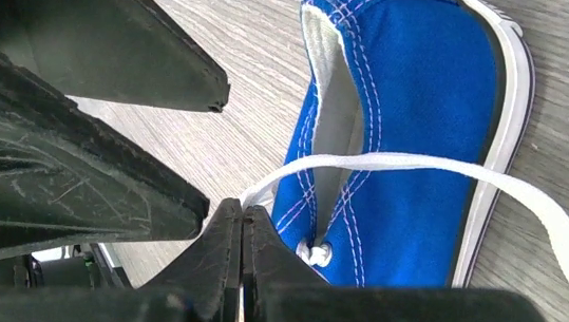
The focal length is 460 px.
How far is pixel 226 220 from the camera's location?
121mm

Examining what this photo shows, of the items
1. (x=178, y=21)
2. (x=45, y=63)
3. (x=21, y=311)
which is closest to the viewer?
(x=21, y=311)

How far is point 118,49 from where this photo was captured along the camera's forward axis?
0.128 m

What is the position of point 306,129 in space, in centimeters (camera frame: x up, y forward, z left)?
(1.1, 16.5, -0.8)

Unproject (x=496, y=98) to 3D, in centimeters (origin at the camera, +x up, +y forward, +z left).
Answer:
(1.9, 14.7, -6.6)

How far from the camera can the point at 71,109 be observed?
87mm

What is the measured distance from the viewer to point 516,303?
1.40 inches

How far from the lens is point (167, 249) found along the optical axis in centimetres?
39.1

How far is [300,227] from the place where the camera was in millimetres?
176

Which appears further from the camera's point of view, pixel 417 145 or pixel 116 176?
pixel 417 145

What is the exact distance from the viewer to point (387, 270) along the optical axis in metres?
0.172

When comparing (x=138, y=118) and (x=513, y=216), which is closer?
(x=513, y=216)

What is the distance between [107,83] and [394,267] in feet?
0.389

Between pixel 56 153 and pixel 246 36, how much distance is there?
0.717ft

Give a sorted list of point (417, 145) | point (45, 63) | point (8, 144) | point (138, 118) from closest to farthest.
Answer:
point (8, 144) → point (45, 63) → point (417, 145) → point (138, 118)

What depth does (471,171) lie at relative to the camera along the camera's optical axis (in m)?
0.148

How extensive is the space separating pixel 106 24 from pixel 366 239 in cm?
11.7

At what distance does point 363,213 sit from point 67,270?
425 mm

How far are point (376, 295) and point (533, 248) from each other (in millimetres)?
156

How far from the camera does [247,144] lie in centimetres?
29.4

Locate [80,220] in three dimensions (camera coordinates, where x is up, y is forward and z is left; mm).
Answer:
(-13, 101, 47)

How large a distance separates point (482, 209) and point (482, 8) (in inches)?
2.64

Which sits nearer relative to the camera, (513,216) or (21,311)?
(21,311)
